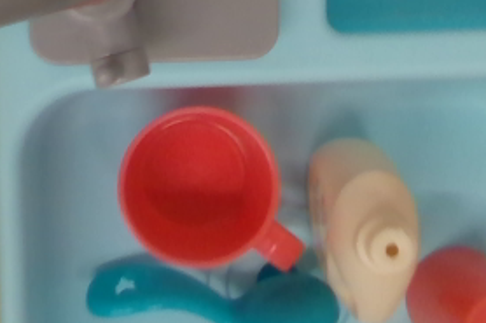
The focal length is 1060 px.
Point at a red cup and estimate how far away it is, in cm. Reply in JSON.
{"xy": [203, 185], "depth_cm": 42.6}
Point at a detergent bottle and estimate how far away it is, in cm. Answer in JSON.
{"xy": [364, 226], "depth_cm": 34.3}
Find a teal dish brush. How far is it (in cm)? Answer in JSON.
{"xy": [219, 304], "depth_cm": 41.1}
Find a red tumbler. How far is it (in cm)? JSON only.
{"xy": [478, 313], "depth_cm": 37.6}
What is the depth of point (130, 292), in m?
0.41
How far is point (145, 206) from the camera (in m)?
0.42
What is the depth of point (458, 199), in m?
0.43
